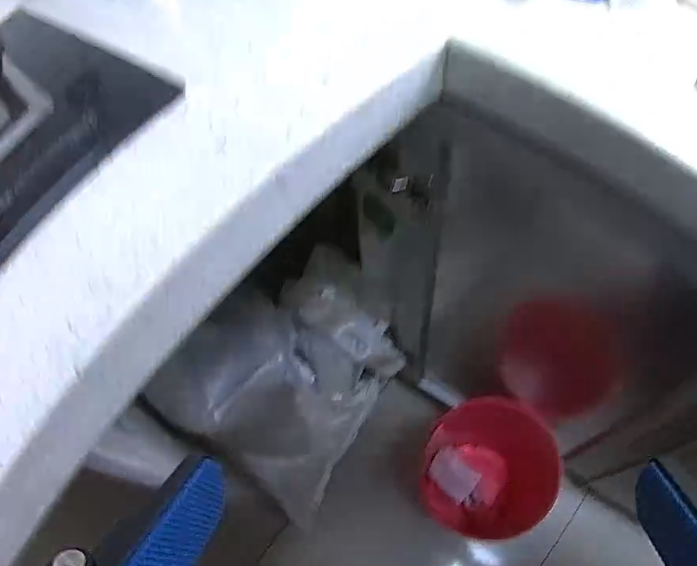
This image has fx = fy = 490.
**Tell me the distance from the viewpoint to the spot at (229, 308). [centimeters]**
54.6 cm

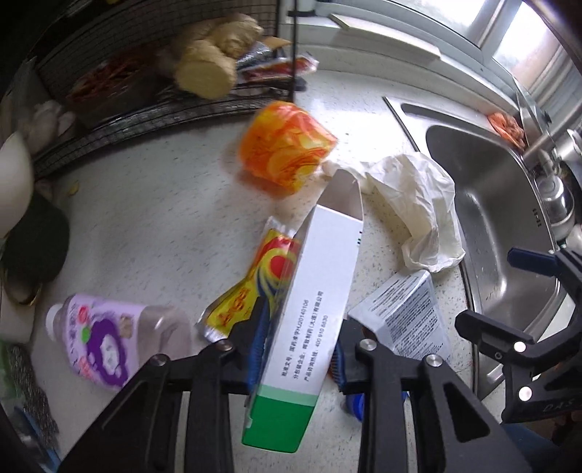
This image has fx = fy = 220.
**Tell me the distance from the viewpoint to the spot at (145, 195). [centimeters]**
16.7 cm

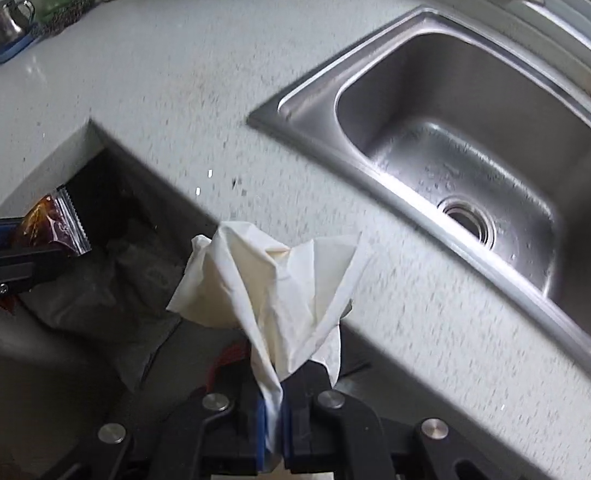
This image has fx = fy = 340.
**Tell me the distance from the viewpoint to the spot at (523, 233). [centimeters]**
44.1 cm

